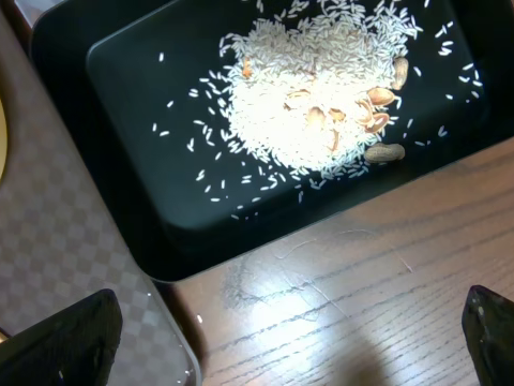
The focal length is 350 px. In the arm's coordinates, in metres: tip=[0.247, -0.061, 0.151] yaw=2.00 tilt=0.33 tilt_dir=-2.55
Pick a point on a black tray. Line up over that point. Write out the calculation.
Black tray: pixel (106, 64)
Going straight down, the gripper lands at: (297, 222)
Error right in the image ≈ -0.141 m
Error up in the image ≈ 0.111 m
Image right, in the arm's axes = (cos(yaw), sin(yaw)) = (cos(2.00), sin(2.00)) = (-0.416, 0.909)
Image up, in the arm's axes = (-sin(yaw), cos(yaw)) = (-0.909, -0.416)
Move = error right × image right + error up × image up = -0.141 × (-0.416, 0.909) + 0.111 × (-0.909, -0.416) = (-0.042, -0.174) m
Goal = tip + move = (0.247, -0.061) + (-0.042, -0.174) = (0.205, -0.235) m
Distance to move = √((-0.042)² + (-0.174)²) = 0.179 m
Lined up before moving (within 0.02 m)? 0.179 ≥ 0.02, so no
